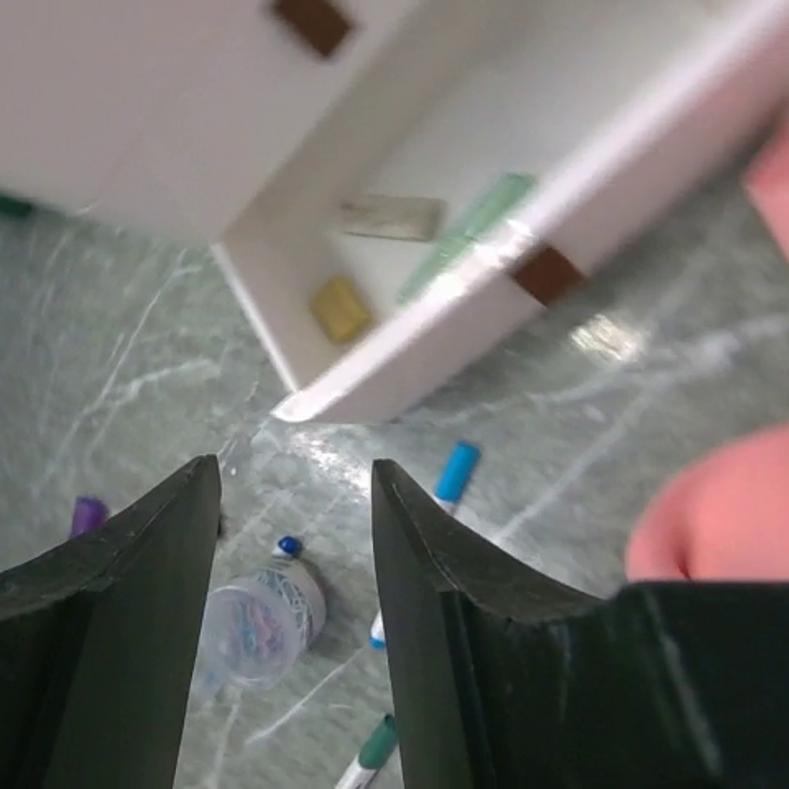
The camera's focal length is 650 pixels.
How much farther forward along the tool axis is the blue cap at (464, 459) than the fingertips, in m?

0.104

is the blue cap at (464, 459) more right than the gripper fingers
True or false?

true

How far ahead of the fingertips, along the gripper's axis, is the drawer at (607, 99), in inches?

8.7

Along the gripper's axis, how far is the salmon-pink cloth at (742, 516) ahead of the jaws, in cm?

4.2

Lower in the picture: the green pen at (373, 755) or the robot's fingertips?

the green pen at (373, 755)

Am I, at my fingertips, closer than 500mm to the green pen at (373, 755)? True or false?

true

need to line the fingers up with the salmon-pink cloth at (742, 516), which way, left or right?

right

